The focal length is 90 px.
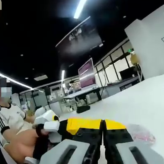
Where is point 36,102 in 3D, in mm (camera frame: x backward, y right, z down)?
(-5149, -3193, 1371)

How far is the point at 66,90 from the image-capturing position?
226.03 inches

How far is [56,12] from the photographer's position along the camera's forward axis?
1.647 m

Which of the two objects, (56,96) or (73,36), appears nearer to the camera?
(73,36)

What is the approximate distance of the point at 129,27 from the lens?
253.0 centimetres

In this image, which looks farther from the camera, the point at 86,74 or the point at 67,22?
the point at 67,22

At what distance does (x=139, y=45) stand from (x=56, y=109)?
419.5 centimetres

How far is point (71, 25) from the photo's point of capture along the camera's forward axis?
2281mm

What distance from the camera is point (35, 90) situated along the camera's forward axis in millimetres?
5305

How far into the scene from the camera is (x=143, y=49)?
2309mm

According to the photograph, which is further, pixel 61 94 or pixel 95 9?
pixel 61 94

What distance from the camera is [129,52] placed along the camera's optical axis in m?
3.531

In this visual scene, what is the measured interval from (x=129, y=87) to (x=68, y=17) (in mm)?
2788

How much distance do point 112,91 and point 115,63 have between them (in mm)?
2801

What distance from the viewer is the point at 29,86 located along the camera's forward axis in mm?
5281

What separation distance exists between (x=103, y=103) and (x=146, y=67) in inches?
112.37

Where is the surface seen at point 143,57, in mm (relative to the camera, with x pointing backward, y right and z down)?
(-2406, 2158, -919)

